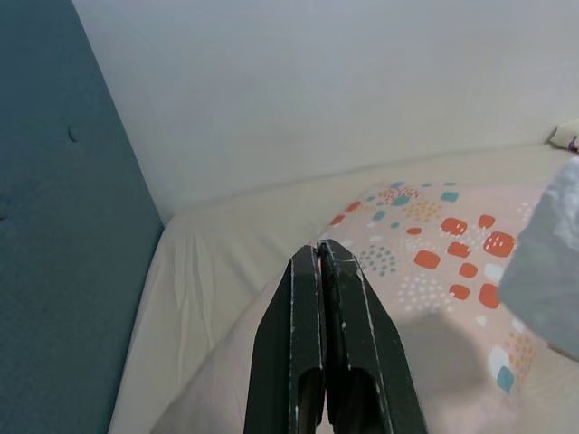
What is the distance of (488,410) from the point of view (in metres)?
0.35

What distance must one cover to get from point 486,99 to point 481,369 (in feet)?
2.32

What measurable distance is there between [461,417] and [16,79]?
0.60 meters

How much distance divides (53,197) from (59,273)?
0.10m

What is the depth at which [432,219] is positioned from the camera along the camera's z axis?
522mm

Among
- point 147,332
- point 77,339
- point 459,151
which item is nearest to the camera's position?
point 77,339

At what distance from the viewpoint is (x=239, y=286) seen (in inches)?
27.06

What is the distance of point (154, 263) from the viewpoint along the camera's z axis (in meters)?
0.77

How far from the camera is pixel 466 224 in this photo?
19.79 inches

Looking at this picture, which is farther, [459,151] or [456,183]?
[459,151]

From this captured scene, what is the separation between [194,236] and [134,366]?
31.6 centimetres

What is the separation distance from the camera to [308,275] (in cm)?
8.7

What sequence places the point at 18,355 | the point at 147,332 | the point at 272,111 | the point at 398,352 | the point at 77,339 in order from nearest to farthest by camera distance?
the point at 398,352, the point at 18,355, the point at 77,339, the point at 147,332, the point at 272,111

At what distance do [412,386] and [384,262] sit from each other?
425 millimetres

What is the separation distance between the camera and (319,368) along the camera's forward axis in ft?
0.21

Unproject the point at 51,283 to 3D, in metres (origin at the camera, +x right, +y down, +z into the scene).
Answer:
(-0.282, 0.078, 0.432)

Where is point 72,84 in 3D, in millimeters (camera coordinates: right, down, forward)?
(-333, -201, 559)

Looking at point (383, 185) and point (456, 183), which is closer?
point (456, 183)

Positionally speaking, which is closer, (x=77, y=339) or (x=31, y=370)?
(x=31, y=370)

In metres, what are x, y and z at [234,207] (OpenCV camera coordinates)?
(-0.135, -0.022, 0.880)

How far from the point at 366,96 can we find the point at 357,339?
0.82 metres

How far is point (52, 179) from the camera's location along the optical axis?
467mm

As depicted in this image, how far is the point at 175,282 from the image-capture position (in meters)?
0.72
